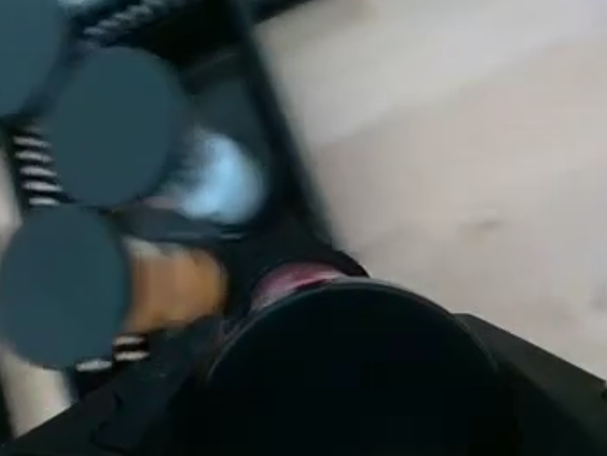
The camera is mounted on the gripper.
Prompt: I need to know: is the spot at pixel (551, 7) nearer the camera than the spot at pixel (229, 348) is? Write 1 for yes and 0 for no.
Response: 0

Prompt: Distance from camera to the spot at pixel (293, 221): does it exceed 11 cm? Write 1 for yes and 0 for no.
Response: 1

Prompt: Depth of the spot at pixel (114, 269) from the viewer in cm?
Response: 14.9 cm.

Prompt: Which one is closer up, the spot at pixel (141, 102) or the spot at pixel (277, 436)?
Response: The spot at pixel (277, 436).

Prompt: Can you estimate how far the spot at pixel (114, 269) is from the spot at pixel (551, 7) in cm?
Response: 20.8 cm.

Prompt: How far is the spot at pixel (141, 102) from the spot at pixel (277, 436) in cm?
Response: 10.6 cm.

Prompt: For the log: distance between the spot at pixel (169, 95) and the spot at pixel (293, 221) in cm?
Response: 7.7 cm.

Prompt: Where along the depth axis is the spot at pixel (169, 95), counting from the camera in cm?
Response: 15.1 cm.

